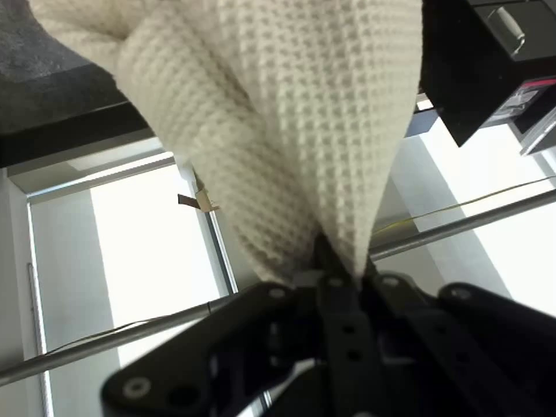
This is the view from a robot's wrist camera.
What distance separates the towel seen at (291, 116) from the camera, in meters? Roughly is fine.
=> That's 0.15 meters.
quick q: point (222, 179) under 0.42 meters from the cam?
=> Yes.
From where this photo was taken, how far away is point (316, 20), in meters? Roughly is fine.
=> I'd say 0.15 meters.
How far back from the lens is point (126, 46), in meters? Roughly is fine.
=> Roughly 0.16 meters from the viewpoint.
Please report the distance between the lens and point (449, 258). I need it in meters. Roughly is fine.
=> 1.94 meters or so.
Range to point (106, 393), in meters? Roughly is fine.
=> Depth: 0.08 meters.
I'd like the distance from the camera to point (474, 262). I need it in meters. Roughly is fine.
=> 1.95 meters from the camera.
